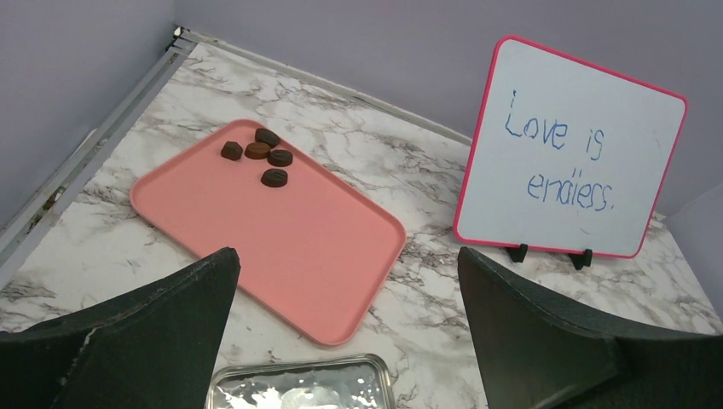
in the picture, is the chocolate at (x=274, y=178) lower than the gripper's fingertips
No.
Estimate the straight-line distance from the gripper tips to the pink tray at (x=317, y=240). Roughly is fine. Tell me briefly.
13 inches from the fingertips.
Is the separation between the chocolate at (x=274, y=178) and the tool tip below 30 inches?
Yes
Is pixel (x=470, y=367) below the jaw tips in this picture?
Yes.
